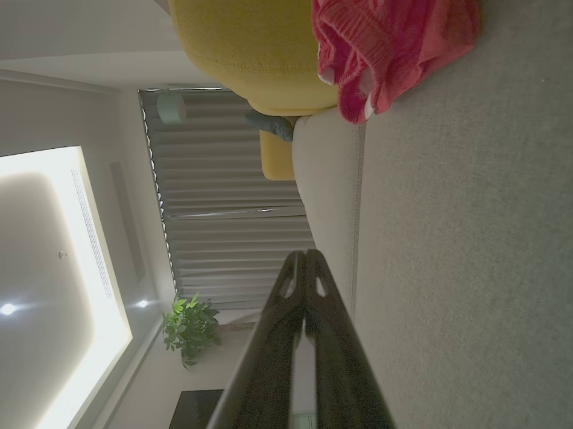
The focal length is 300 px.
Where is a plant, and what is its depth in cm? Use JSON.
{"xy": [190, 324], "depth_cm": 350.3}
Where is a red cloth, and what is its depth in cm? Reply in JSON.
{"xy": [391, 38], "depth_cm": 15.8}
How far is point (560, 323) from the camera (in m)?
0.121
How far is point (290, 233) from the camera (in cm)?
413.7
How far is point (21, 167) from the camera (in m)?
2.115
